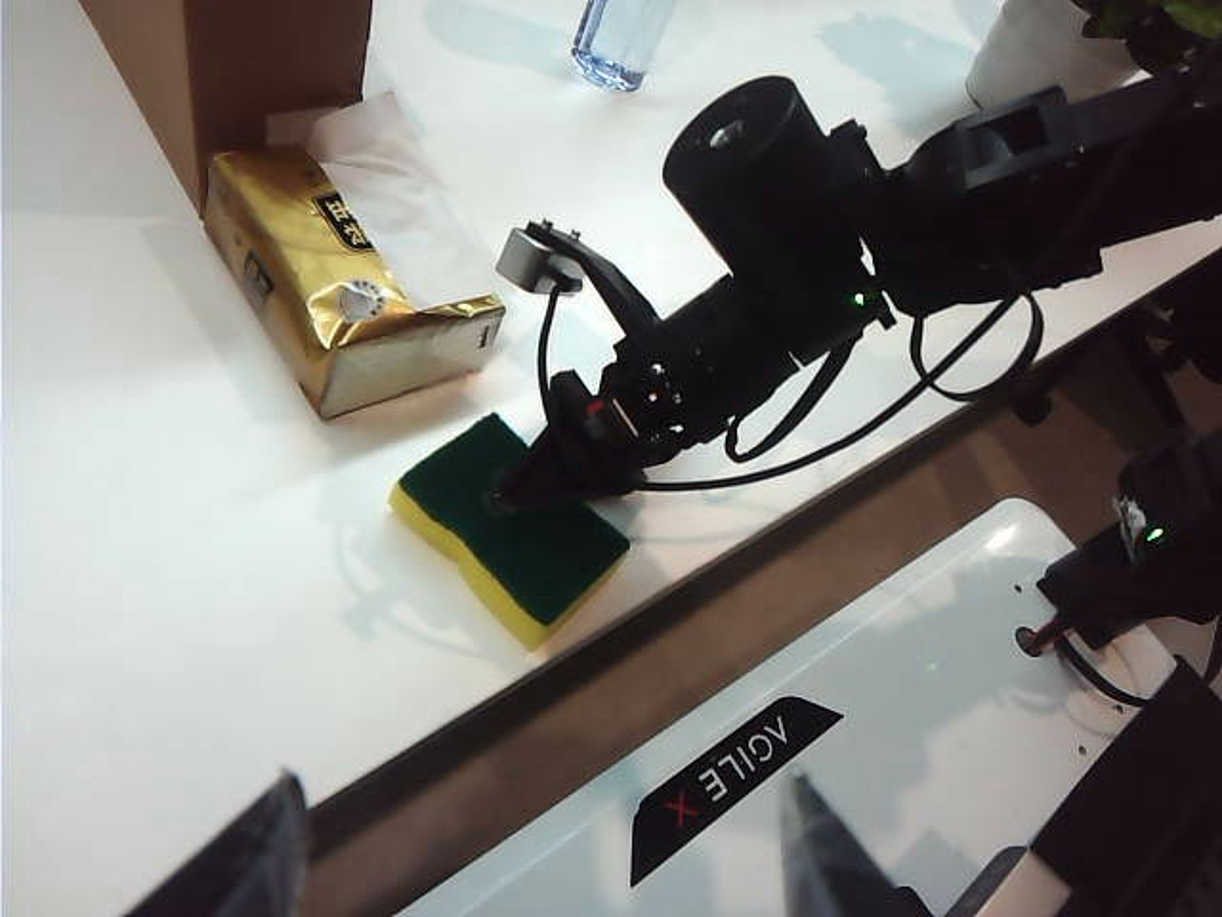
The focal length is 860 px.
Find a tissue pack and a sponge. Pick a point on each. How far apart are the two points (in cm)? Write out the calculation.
Tissue pack: at (363, 344), depth ≈ 41.9 cm
Sponge: at (531, 564), depth ≈ 41.7 cm
Offset across the image ≈ 13.4 cm
Depth offset = 41.9 - 41.7 = 0.2 cm
Total distance = sqrt(offset across the image^2 + depth offset^2) = sqrt(13.4^2 + 0.2^2) = 13.4 cm
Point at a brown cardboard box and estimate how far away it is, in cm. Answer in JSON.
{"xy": [210, 67], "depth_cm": 41.3}
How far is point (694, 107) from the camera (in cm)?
72.3
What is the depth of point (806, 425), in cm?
57.8
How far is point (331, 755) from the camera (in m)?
0.369
